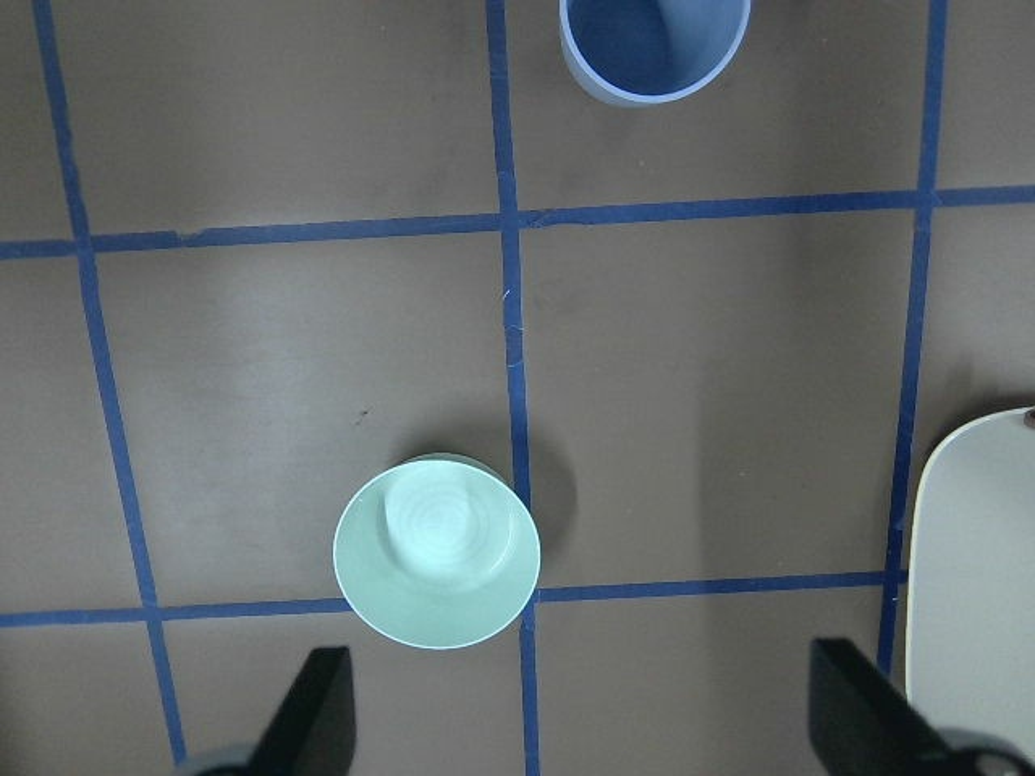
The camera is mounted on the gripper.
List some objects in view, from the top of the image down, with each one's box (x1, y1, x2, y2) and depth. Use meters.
blue cup: [560, 0, 750, 107]; 0.402 m
light green cup: [333, 454, 540, 650]; 0.476 m

